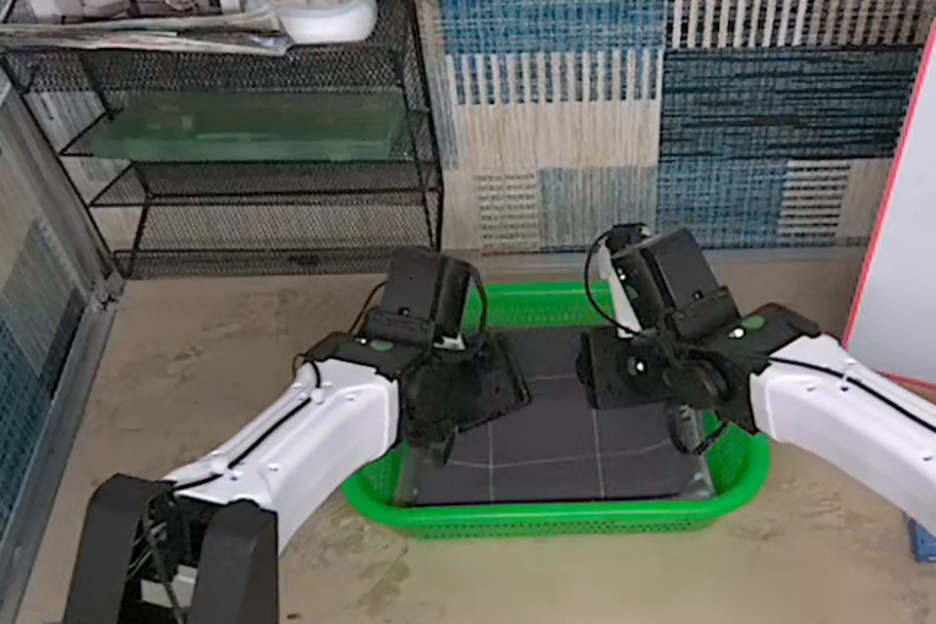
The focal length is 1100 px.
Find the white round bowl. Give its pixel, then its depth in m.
(314, 6), 0.911 m
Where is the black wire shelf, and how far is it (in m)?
(315, 159), 0.948 m
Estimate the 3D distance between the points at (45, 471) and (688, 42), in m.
0.783
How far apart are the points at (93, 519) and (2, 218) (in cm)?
67.8
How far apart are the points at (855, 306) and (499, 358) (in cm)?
35.7
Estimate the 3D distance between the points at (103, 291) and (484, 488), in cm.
55.8
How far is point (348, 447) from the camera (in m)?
0.663
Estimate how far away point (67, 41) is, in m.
0.809
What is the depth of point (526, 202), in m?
1.211
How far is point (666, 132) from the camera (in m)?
1.145
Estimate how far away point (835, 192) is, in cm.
121.6
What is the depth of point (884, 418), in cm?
63.9
